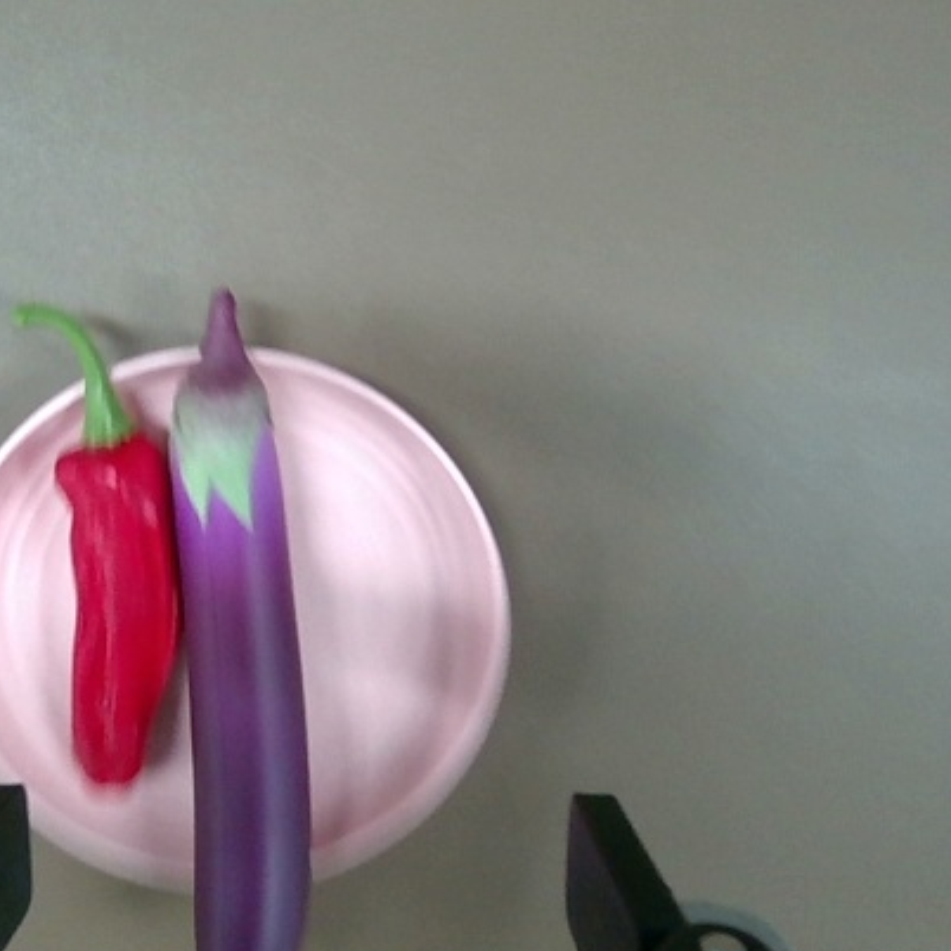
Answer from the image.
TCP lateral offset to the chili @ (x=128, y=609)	Left: 66 mm.
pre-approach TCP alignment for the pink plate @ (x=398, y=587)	Right: 25 mm / up: 13 mm.
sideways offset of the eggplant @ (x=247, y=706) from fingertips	Left: 26 mm.
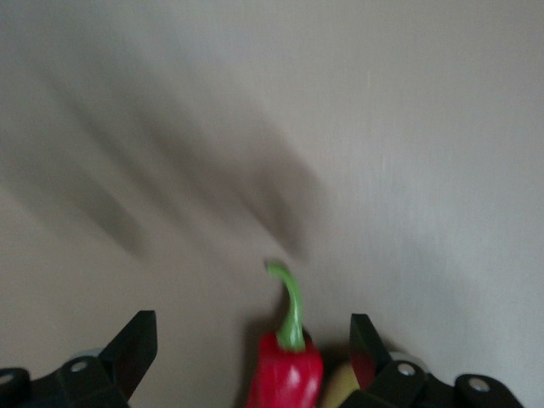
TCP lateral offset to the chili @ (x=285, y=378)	Right: 16 mm.
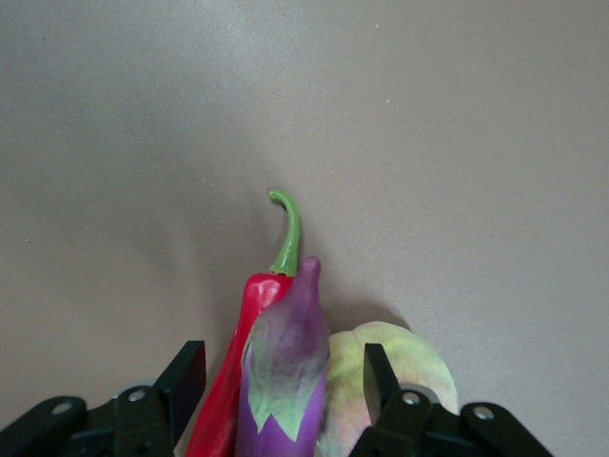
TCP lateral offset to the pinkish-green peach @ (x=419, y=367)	Right: 59 mm.
